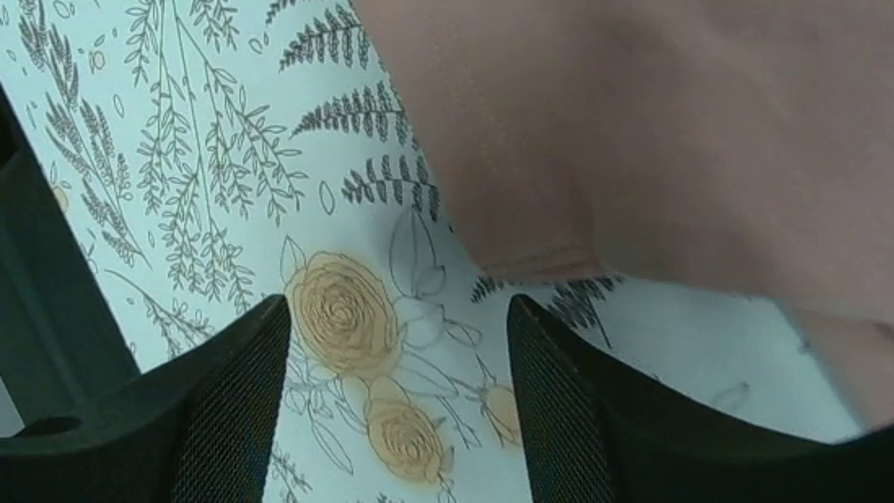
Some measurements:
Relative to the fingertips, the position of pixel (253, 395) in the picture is lower.
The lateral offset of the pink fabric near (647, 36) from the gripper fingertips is 4.6 cm right.
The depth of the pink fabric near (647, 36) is 11.7 cm.
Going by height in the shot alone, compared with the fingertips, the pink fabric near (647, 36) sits higher.
